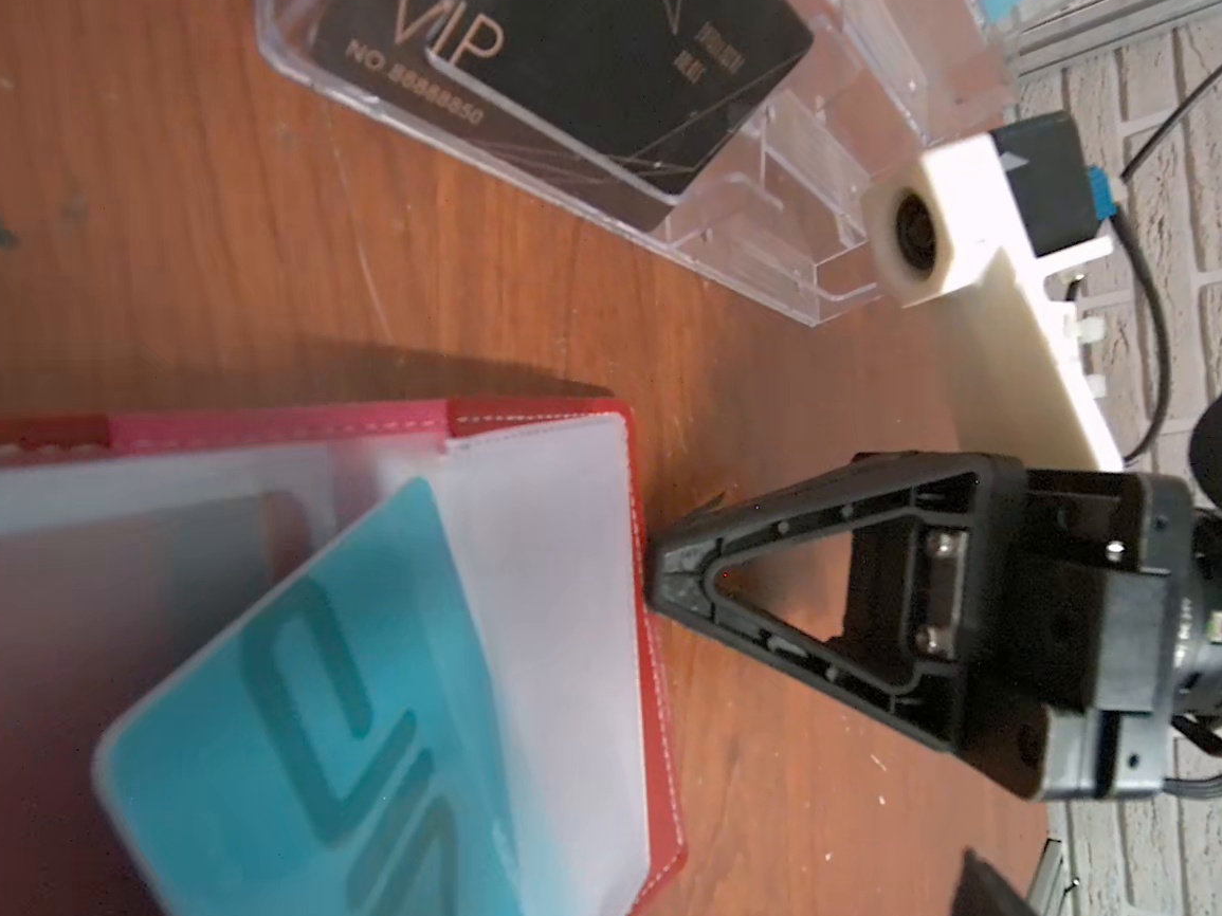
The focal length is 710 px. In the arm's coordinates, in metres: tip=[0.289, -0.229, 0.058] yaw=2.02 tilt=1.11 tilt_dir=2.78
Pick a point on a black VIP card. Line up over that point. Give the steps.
Black VIP card: pixel (620, 19)
Going straight down, the gripper lands at: (522, 866)
Error right in the picture ≈ -0.004 m
Error up in the picture ≈ 0.131 m
Picture right, in the arm's axes = (cos(yaw), sin(yaw)) = (cos(2.02), sin(2.02)) = (-0.434, 0.901)
Picture up, in the arm's axes = (-sin(yaw), cos(yaw)) = (-0.901, -0.434)
Move = error right * picture right + error up * picture up = -0.004 * (-0.434, 0.901) + 0.131 * (-0.901, -0.434) = (-0.116, -0.060) m
Target = tip + move = (0.289, -0.229) + (-0.116, -0.060) = (0.173, -0.289) m
Length of the move = sqrt((-0.116)^2 + (-0.060)^2) = 0.131 m
Lined up already (within 0.02 m)? 0.131 >= 0.02, so no
